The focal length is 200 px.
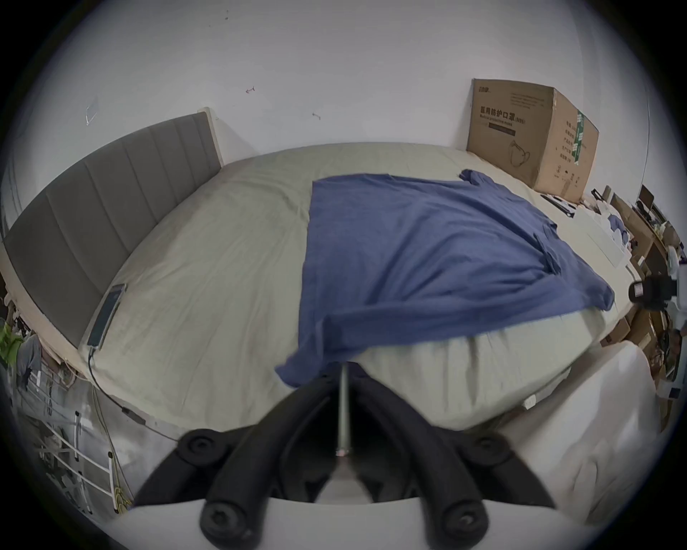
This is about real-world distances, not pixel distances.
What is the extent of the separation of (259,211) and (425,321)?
1.296ft

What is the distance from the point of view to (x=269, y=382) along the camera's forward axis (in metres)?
0.173

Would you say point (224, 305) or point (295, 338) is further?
point (224, 305)

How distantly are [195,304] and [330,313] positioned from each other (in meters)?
0.202

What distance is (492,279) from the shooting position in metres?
0.225

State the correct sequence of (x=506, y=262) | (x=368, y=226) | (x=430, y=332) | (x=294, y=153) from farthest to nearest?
(x=294, y=153)
(x=368, y=226)
(x=506, y=262)
(x=430, y=332)

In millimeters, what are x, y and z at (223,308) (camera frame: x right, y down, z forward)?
(-160, 43, 238)

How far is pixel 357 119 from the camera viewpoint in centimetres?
87.9

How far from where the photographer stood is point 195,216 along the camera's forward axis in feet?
1.491

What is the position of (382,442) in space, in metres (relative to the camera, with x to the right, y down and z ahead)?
(0.014, 0.062, 0.058)

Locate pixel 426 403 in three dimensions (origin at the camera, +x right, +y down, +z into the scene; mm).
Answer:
(76, 116, 152)

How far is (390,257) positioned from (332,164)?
50.9 centimetres

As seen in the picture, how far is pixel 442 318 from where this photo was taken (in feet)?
0.656

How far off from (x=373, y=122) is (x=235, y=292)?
111.1cm

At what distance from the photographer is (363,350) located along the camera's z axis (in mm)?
188

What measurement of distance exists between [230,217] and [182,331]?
0.960 feet

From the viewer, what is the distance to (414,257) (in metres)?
0.266

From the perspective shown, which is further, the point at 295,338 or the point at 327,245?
the point at 327,245

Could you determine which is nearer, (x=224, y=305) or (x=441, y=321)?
(x=441, y=321)

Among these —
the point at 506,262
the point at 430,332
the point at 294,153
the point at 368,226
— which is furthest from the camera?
the point at 294,153

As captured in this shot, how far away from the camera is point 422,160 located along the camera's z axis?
0.655 m

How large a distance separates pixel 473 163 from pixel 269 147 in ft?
3.457

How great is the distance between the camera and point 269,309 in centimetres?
23.4
